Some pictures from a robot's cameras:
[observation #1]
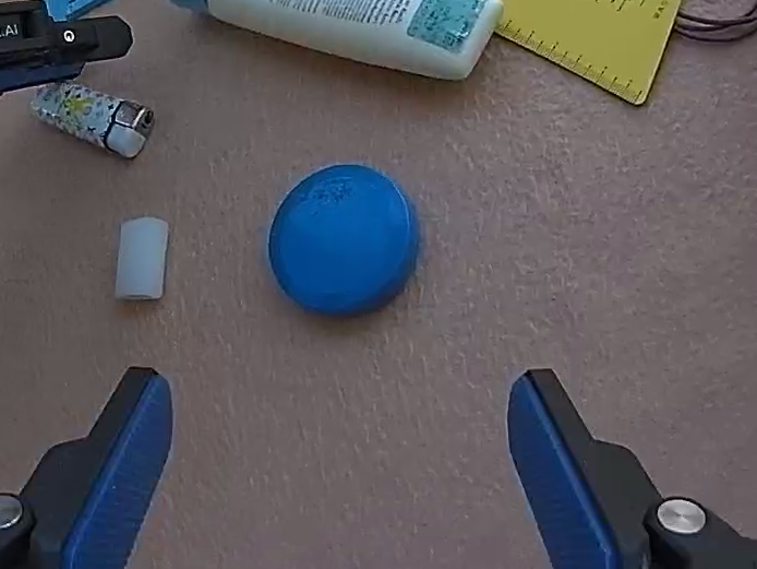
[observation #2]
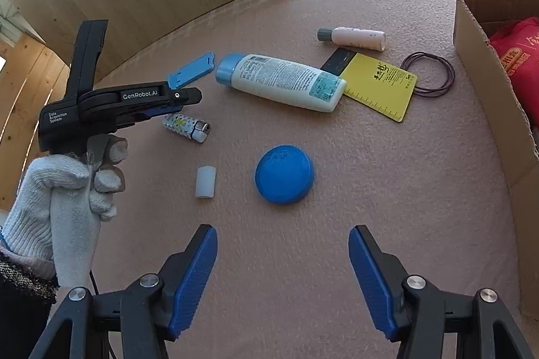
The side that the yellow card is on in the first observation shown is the right.
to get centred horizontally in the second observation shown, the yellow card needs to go left.
